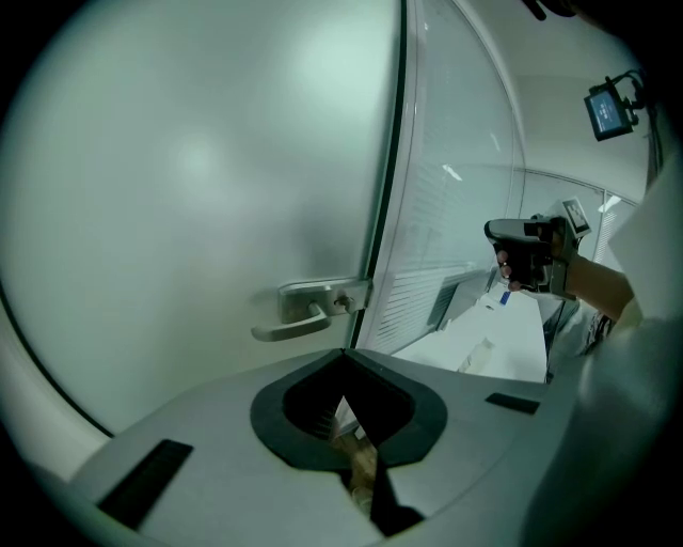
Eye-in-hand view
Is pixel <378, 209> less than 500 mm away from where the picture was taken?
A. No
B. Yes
B. Yes
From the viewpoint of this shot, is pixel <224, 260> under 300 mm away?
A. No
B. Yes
B. Yes
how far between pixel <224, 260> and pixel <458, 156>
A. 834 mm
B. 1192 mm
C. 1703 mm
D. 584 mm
D. 584 mm
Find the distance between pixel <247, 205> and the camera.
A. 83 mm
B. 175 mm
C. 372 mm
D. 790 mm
B. 175 mm
